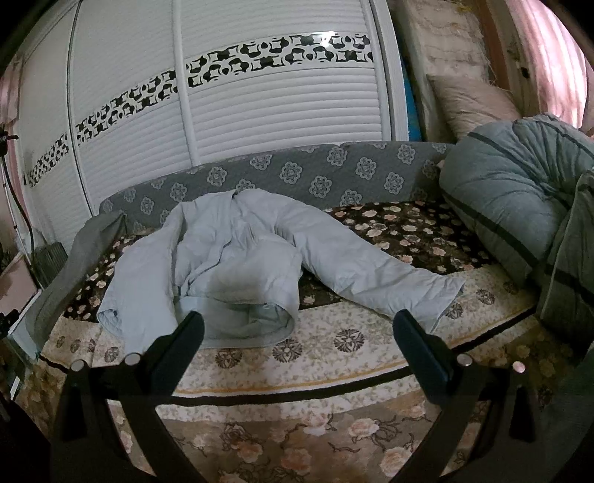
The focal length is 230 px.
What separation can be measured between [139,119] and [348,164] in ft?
3.720

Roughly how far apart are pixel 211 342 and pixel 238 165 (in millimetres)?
647

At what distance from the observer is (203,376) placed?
31.7cm

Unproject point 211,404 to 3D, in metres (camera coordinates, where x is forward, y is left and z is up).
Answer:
(0.269, 0.131, -0.243)

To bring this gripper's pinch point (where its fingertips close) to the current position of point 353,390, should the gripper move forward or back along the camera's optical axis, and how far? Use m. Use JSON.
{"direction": "forward", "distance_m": 0.141}

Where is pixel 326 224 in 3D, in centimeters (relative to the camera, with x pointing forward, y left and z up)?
(57.4, -7.5, 5.2)

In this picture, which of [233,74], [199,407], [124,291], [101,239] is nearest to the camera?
[199,407]

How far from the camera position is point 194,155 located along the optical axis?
1.000m

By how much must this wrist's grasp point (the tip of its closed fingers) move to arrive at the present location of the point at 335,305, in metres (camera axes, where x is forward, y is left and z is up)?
(0.297, -0.071, -0.080)

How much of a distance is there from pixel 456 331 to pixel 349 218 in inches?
19.38

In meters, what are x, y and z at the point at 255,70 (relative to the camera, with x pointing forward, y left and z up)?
(0.817, 0.190, 0.802)

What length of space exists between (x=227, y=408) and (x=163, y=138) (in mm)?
1229

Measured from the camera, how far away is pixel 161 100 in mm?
862

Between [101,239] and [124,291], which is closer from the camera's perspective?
[124,291]

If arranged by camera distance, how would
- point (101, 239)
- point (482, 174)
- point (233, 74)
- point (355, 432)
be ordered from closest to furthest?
point (355, 432) → point (482, 174) → point (101, 239) → point (233, 74)

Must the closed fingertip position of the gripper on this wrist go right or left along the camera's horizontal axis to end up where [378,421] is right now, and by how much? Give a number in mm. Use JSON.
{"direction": "right", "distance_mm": 105}

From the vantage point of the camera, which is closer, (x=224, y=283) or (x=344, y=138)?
(x=224, y=283)

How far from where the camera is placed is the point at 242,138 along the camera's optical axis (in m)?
0.975

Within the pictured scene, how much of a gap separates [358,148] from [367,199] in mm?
192

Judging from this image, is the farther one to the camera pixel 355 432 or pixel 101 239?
pixel 101 239

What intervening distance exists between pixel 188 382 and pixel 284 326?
201 millimetres

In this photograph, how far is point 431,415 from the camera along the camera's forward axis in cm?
20.3

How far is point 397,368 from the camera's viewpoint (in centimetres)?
28.2

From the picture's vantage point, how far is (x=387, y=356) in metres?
0.306

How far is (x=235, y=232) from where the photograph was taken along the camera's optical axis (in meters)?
0.599

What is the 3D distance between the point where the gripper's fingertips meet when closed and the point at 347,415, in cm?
23.0

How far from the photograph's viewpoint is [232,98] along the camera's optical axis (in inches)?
34.62
